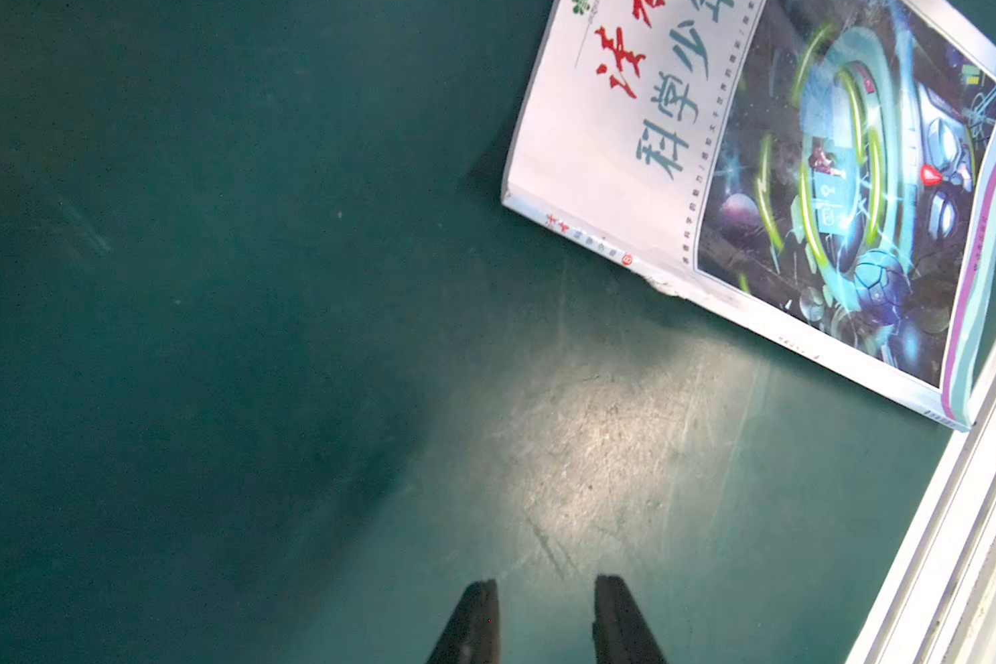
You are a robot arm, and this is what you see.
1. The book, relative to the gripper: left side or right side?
right
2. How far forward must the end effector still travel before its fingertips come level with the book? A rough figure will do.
14 cm
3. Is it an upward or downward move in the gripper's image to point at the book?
up
